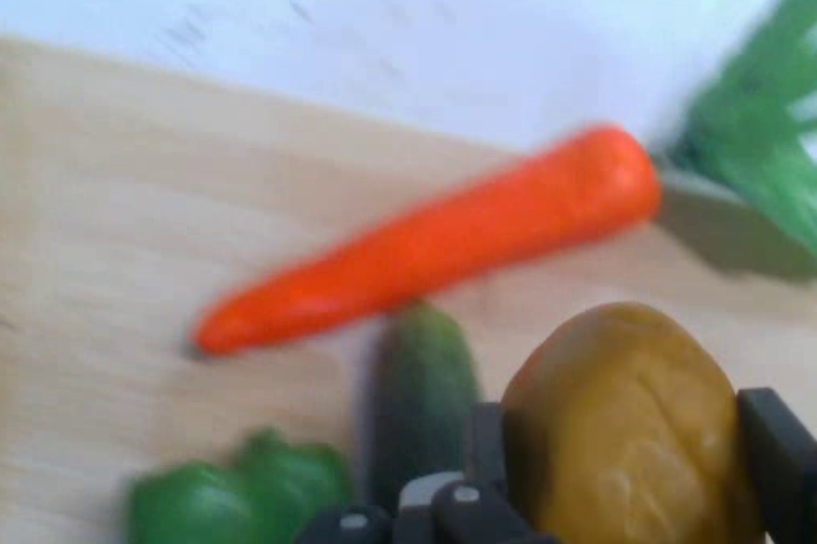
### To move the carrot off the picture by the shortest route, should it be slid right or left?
right

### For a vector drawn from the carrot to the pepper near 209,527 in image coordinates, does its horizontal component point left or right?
left

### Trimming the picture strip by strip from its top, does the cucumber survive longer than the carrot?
yes

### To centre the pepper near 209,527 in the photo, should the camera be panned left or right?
left

